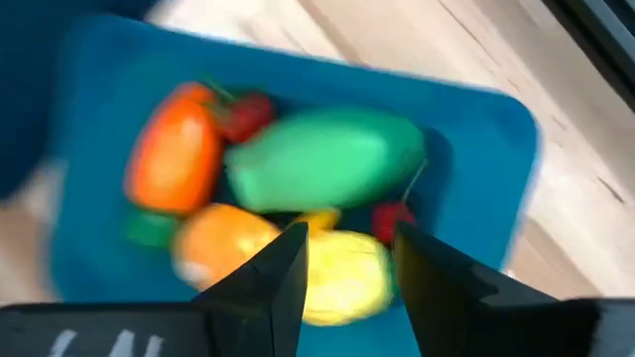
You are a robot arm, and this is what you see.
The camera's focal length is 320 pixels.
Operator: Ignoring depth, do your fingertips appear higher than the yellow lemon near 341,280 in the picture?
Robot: yep
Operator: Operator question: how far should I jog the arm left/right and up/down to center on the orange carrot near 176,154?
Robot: left 8.6 cm, up 1.0 cm
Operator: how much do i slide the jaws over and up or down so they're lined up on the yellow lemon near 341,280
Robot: left 0.3 cm, down 3.7 cm
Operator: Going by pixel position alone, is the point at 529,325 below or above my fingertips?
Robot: below
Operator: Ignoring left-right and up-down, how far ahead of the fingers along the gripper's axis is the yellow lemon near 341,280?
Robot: 2.3 cm
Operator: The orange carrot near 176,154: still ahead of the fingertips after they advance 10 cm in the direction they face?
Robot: nope
